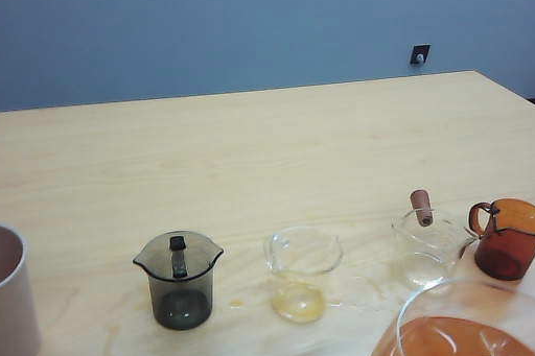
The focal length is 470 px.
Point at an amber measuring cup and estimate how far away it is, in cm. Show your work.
Pixel: (513, 236)
Edge pixels: (479, 267), (524, 202)
Size in the image = √((524 − 479)² + (267 − 202)²) = 79 px
Physical size ≈ 7.8 cm
Distance = focal length × physical size ÷ size in the image = 470 × 7.8 ÷ 79 = 46.4 cm
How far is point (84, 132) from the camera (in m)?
0.636
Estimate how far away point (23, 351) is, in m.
0.342
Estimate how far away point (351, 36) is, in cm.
208.3
